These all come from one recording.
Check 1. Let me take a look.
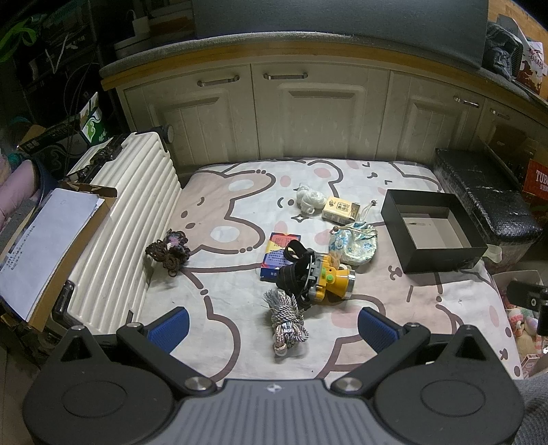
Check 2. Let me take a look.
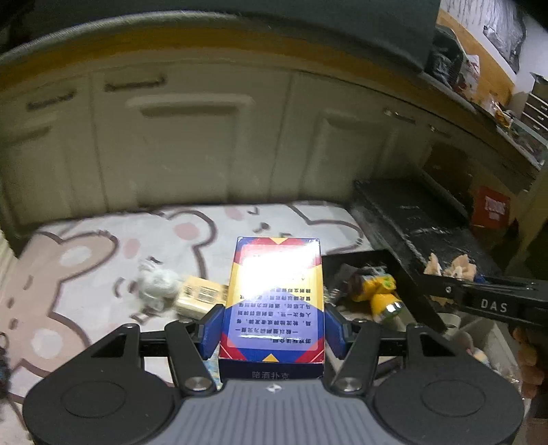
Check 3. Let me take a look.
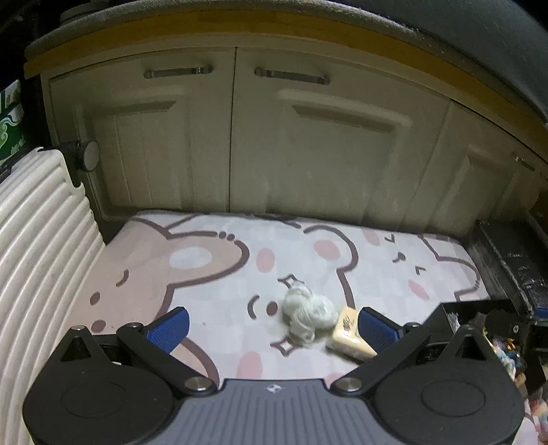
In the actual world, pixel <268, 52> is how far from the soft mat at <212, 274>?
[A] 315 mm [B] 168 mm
[A]
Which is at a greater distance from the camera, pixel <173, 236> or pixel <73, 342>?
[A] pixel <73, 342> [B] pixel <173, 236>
[B]
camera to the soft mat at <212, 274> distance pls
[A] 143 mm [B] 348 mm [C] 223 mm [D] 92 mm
[B]
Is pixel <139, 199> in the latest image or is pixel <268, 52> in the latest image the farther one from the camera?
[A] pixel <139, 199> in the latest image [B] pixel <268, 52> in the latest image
[A]
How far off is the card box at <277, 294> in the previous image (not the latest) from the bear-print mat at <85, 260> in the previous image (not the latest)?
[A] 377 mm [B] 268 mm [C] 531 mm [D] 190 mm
[A]
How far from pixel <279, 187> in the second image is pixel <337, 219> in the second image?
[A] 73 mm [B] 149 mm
[B]
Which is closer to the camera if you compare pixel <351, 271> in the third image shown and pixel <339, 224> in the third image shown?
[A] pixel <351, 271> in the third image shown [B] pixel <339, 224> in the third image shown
[A]
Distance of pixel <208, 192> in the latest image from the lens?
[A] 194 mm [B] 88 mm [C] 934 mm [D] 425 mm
[D]
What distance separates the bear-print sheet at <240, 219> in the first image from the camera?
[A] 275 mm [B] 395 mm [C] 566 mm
[C]
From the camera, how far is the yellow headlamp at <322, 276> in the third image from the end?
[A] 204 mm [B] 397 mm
[B]
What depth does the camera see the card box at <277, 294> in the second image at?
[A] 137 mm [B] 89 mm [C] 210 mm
[A]
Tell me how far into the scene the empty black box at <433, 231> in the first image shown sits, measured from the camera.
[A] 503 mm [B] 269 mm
[A]
